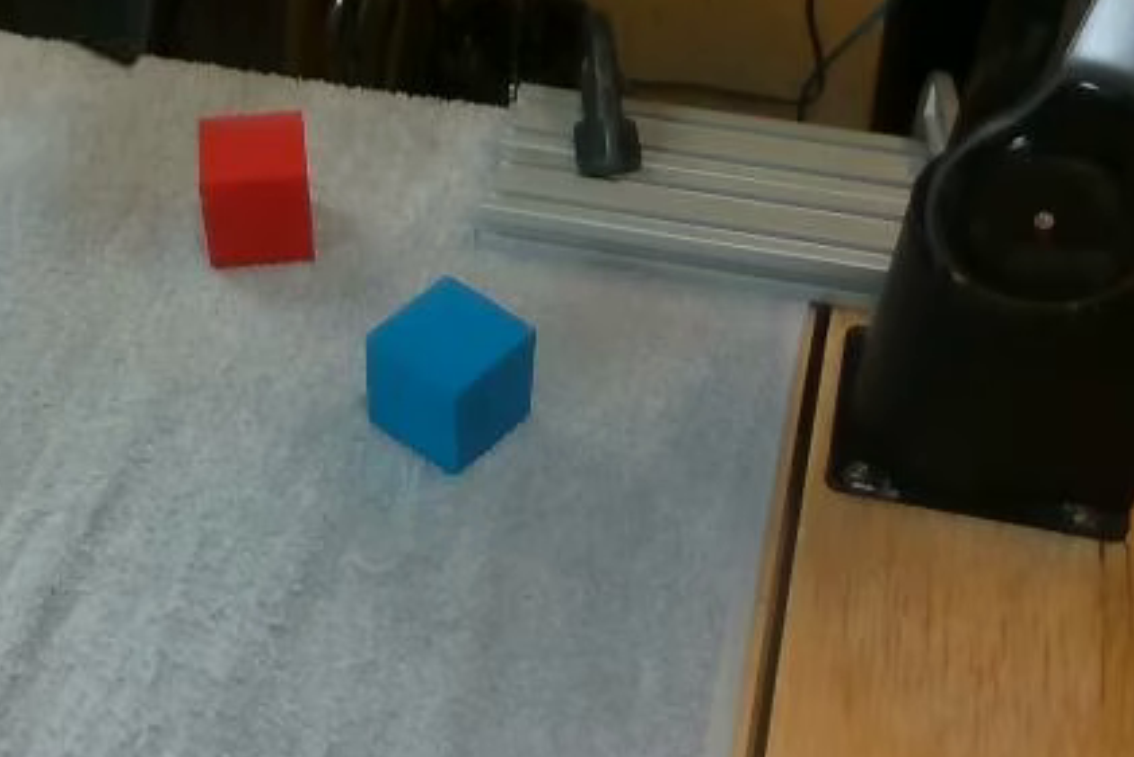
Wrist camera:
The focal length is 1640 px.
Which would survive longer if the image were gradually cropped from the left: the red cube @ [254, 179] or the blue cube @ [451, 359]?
the blue cube
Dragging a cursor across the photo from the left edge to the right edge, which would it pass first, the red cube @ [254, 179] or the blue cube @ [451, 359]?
the red cube
